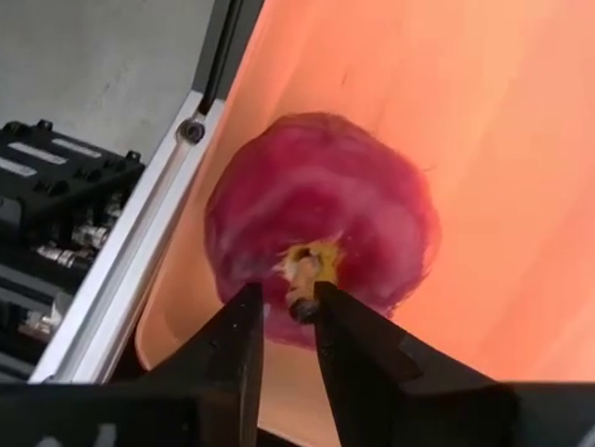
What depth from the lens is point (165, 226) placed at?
0.13 meters

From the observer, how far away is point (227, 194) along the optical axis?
0.11 meters

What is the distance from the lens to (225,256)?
0.11m

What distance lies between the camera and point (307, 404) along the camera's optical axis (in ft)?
0.57

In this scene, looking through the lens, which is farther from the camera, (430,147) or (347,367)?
(430,147)

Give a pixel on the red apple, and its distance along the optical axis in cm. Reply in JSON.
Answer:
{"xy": [320, 217], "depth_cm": 10.8}

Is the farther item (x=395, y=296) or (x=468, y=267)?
(x=468, y=267)

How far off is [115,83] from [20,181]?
71.1 centimetres

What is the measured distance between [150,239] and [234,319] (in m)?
0.06

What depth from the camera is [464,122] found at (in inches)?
6.77

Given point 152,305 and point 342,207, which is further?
point 152,305

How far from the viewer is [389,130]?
0.569ft

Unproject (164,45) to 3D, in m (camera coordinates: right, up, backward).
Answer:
(-0.272, 0.362, -0.815)

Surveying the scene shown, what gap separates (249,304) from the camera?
0.294 feet

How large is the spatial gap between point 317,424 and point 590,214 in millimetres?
141

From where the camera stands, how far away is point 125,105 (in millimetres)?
850

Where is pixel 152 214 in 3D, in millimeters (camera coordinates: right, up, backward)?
(-48, 3, -131)

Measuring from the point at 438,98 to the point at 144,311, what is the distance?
0.14m
